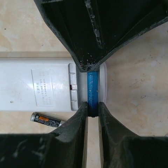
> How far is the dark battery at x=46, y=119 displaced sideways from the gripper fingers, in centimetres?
5.3 centimetres to the left
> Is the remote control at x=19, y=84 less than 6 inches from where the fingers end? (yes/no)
yes
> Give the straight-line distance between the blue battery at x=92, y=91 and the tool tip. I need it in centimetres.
approx. 1.7 centimetres
